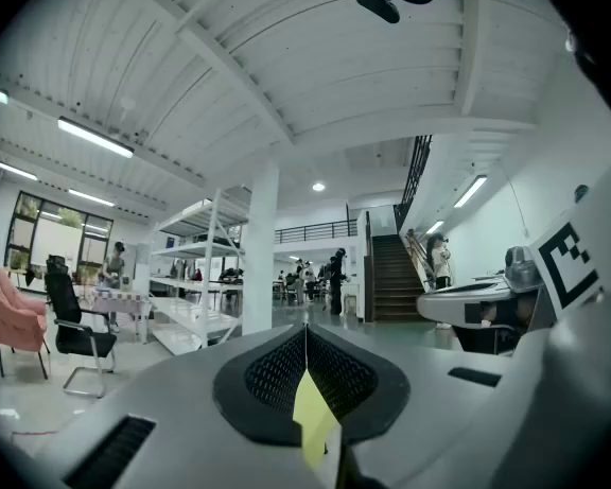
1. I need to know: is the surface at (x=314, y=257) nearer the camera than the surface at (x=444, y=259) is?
no
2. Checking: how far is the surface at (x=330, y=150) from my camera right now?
approx. 1.76 m
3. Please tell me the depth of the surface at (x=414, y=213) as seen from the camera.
approx. 3.87 m
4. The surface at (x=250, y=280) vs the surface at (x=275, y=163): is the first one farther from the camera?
no
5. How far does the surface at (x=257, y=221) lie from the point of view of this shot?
approx. 1.80 m
